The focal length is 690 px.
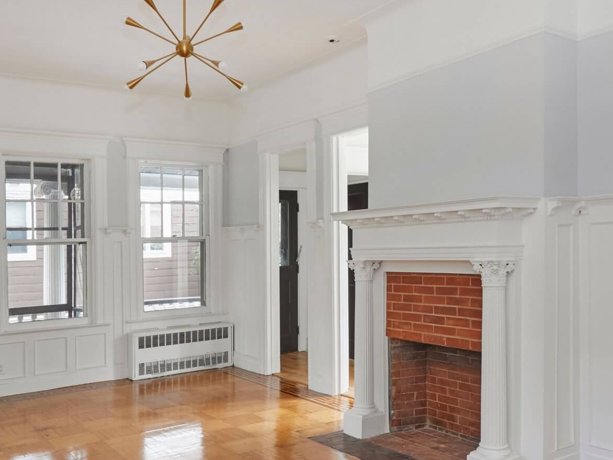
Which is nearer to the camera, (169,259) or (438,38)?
(438,38)

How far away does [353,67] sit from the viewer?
598cm

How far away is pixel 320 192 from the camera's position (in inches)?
252

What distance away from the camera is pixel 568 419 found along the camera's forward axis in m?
3.95

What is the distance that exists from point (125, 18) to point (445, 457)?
3.81 m

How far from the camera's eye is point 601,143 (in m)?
3.93

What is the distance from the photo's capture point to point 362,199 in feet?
28.8

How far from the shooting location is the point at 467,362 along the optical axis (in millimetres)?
4709

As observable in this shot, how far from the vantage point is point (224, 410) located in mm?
5749

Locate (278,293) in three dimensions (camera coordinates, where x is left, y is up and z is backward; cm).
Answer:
(29, -69, -723)

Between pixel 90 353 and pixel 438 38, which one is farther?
pixel 90 353

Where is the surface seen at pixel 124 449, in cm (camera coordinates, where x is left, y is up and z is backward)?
(125, -152, -466)

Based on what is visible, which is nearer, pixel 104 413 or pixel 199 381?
pixel 104 413

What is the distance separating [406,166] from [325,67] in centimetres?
187

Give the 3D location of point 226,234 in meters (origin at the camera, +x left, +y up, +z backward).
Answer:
(0.89, -0.08, -7.80)

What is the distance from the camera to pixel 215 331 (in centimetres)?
757

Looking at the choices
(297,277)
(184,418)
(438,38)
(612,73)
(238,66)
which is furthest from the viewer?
(297,277)

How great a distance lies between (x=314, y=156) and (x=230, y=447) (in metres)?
2.87

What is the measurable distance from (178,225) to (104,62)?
2004 millimetres

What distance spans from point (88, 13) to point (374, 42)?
2.04 m

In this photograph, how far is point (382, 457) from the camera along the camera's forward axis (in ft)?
14.3

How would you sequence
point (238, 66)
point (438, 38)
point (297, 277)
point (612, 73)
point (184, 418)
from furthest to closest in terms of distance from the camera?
point (297, 277), point (238, 66), point (184, 418), point (438, 38), point (612, 73)

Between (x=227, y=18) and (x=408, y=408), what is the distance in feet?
10.3
